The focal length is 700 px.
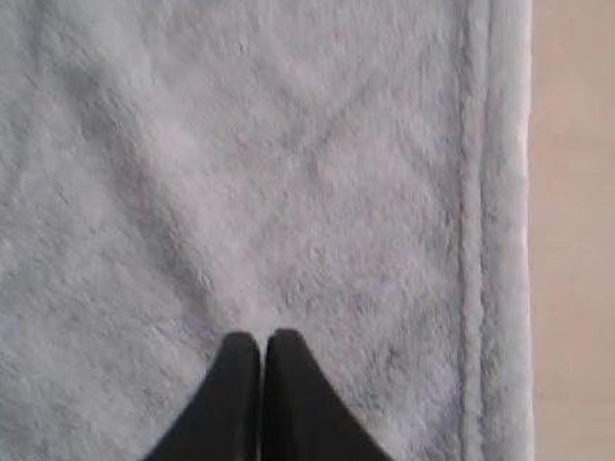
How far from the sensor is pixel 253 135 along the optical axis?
0.242 m

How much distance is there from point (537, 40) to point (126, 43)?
0.145 metres

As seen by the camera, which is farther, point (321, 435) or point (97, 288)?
point (97, 288)

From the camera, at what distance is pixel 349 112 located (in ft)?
0.804

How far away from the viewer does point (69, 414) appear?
22.4cm

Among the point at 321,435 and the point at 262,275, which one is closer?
the point at 321,435

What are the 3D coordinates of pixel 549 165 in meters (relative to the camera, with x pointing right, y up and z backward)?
(0.083, 0.023, -0.248)

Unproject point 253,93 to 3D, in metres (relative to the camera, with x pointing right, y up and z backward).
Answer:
(-0.019, 0.048, -0.244)

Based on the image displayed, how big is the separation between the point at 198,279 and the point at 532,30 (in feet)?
0.482

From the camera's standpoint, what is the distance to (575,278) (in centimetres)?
24.4

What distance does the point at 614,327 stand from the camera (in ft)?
0.794

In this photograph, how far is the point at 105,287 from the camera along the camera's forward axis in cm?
23.1

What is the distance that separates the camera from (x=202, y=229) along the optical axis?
9.28 inches

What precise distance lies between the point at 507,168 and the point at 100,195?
0.457ft

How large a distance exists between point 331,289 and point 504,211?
0.065 metres

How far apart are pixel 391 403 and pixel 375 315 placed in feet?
0.092

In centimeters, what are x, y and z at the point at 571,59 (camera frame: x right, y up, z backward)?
(9.3, 6.1, -25.3)

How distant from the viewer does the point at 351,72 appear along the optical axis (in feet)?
0.810

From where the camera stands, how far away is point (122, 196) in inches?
9.25

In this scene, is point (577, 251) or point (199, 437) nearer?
point (199, 437)

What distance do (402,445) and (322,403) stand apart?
0.146m
